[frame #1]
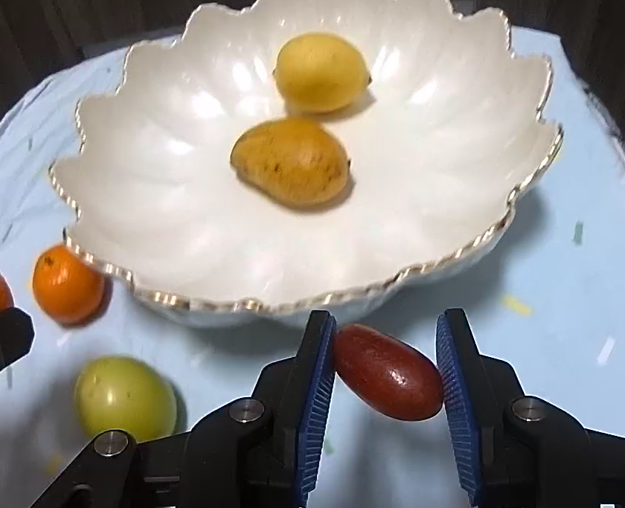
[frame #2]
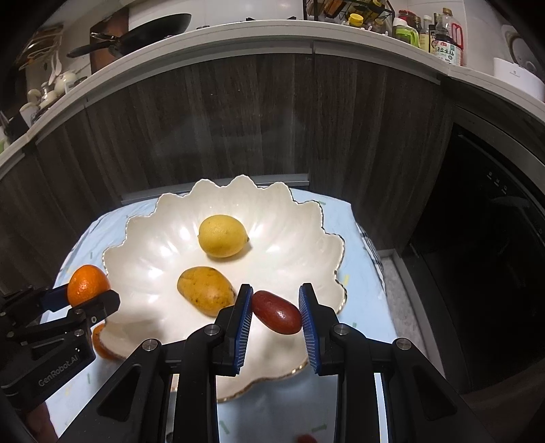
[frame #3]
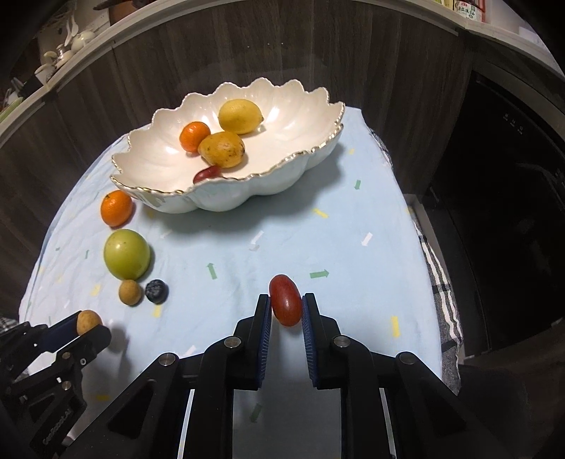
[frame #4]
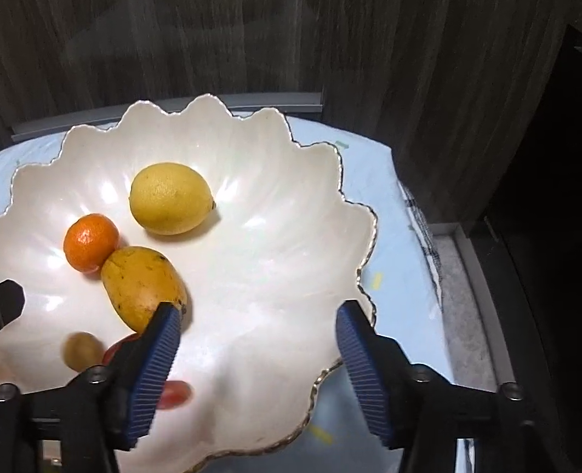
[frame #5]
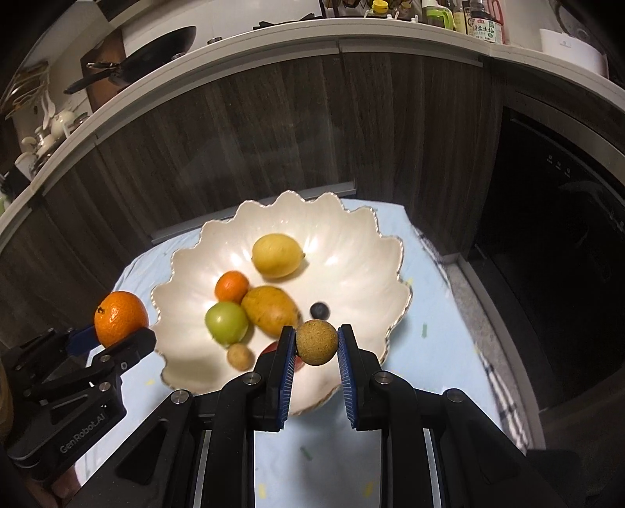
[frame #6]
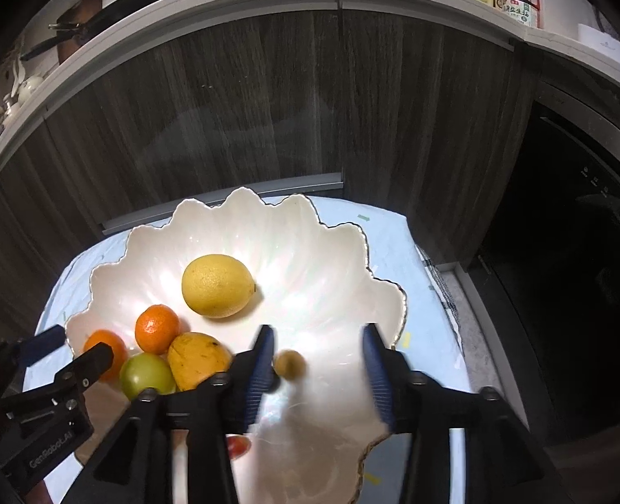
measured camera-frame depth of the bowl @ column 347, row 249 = 189 millimetres
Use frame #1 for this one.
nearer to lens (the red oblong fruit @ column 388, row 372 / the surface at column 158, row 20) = the red oblong fruit @ column 388, row 372
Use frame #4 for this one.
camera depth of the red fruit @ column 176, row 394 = 181 millimetres
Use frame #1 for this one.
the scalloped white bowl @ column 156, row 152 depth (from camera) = 299 millimetres
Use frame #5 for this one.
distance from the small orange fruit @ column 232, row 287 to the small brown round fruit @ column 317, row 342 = 184 millimetres
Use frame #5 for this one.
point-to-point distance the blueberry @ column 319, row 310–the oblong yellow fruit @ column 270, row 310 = 53 millimetres
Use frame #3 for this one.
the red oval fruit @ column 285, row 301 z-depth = 111 millimetres
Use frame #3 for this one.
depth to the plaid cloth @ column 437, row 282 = 162 millimetres
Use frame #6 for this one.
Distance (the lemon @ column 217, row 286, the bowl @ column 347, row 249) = 103 millimetres
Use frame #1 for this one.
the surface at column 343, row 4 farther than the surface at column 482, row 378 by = 234 millimetres
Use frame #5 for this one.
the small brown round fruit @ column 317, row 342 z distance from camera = 108 millimetres
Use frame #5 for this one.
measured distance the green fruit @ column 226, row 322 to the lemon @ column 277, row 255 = 95 millimetres
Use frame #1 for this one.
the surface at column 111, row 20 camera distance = 558 millimetres
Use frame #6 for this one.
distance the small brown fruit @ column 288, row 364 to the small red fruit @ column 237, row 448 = 75 millimetres
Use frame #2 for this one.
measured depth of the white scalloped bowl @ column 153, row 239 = 269 millimetres
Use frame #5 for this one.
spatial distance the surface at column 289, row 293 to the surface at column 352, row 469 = 210 millimetres
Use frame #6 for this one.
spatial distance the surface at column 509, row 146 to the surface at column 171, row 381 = 697 millimetres
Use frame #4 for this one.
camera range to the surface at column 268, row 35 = 412 millimetres
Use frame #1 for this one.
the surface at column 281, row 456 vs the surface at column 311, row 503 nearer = the surface at column 281, row 456
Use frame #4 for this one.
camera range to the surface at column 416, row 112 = 533 millimetres
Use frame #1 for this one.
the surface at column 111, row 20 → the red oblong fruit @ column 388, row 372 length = 658 millimetres
